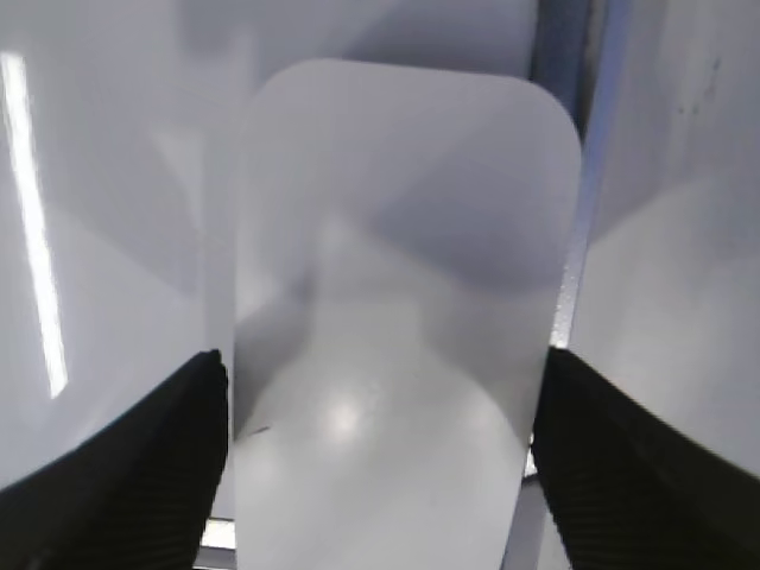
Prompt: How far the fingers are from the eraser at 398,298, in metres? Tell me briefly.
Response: Looks like 0.03 m.

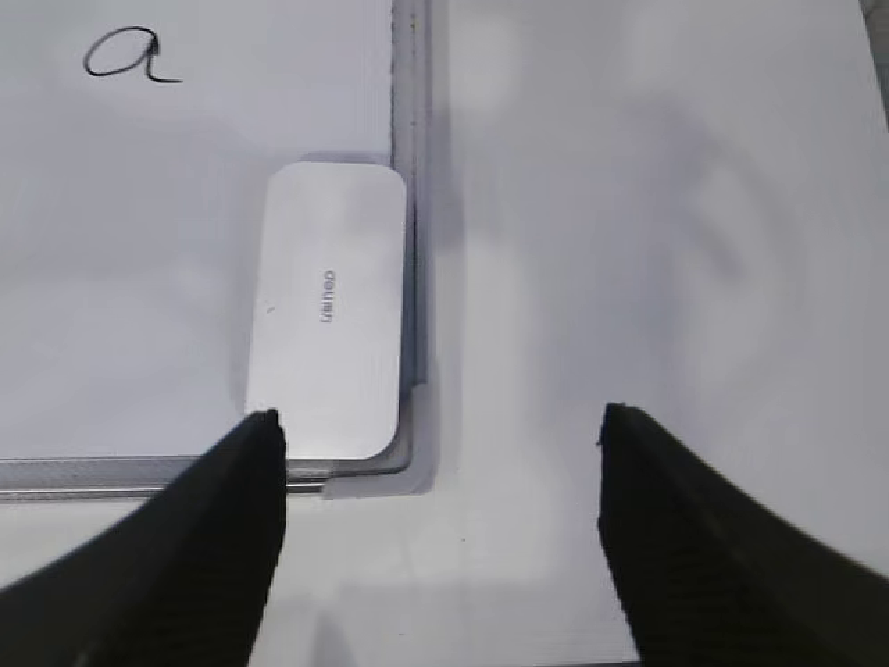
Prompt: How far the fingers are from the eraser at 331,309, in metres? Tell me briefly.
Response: Looks like 0.18 m.

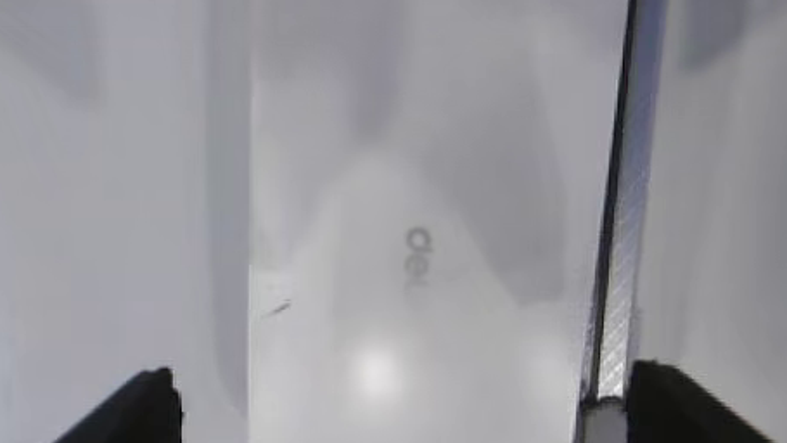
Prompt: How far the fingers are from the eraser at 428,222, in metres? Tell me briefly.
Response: Looks like 0.05 m.

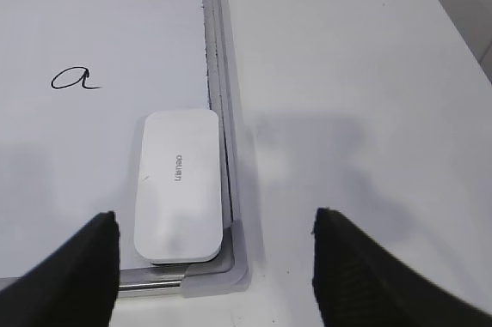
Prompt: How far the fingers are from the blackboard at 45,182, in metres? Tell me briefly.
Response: Looks like 0.27 m.

